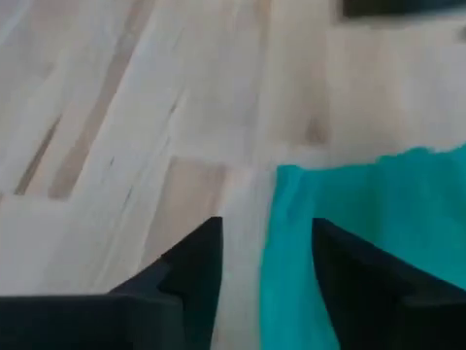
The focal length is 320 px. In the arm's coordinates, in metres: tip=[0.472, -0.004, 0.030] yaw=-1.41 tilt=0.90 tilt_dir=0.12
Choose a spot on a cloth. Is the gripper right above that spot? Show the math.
Cloth: at (446, 208)
Spot straight below the gripper: (257, 260)
Error right in the image ≈ 0.090 m
Error up in the image ≈ 0.024 m
Image right, in the arm's axes = (cos(yaw), sin(yaw)) = (cos(-1.41), sin(-1.41)) = (0.160, -0.987)
Image up, in the arm's axes = (-sin(yaw), cos(yaw)) = (0.987, 0.160)
Move = error right × image right + error up × image up = 0.090 × (0.160, -0.987) + 0.024 × (0.987, 0.160) = (0.038, -0.085) m
Target = tip + move = (0.472, -0.004) + (0.038, -0.085) = (0.510, -0.089) m
Distance to move = √(0.038² + (-0.085)²) = 0.093 m
Lined up (within 0.02 m)? 0.093 ≥ 0.02, so no
